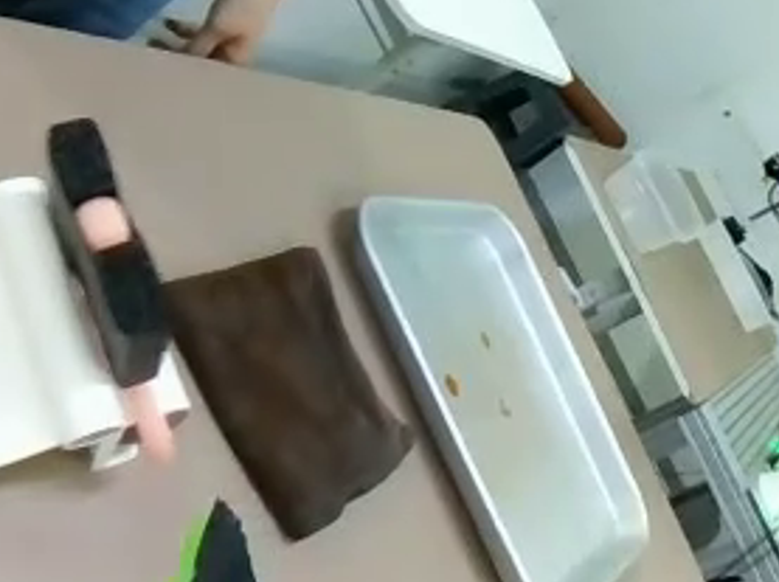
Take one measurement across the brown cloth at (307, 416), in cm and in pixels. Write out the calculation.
Actual size ≈ 16.0 cm
Edges: (231, 268), (351, 500)
Size in the image = √((351 - 231)² + (500 - 268)²) = 261 px
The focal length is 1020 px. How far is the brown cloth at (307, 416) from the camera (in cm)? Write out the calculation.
Distance = focal length · actual size / size in the image = 1020 · 16.0 / 261 = 62.5 cm
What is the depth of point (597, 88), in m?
4.21
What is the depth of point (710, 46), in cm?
398.6
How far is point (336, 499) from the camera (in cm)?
58.0
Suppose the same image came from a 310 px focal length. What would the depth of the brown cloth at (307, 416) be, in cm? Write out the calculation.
Distance = focal length · actual size / size in the image = 310 · 16.0 / 261 = 19.0 cm
